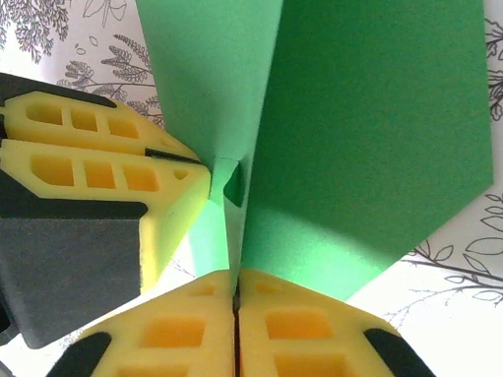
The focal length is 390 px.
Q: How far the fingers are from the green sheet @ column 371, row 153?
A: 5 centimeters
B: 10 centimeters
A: A
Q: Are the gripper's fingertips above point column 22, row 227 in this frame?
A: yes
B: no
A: B
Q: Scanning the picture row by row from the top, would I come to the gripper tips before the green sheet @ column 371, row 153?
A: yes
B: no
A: B
